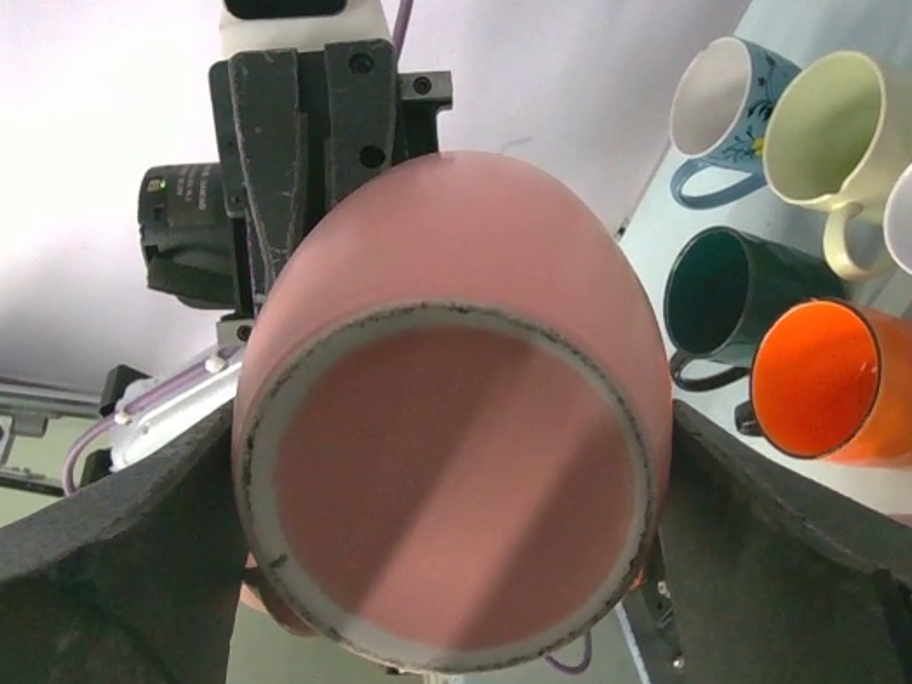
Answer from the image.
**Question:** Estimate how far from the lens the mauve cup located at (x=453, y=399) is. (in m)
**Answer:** 0.100m

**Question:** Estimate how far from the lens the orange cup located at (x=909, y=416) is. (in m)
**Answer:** 0.372m

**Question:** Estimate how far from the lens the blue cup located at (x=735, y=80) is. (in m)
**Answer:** 0.487m

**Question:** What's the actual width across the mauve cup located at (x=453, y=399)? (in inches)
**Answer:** 2.4in

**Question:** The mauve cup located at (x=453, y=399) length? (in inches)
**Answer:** 3.5in

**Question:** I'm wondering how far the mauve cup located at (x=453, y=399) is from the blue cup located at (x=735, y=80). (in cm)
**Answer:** 45.6cm

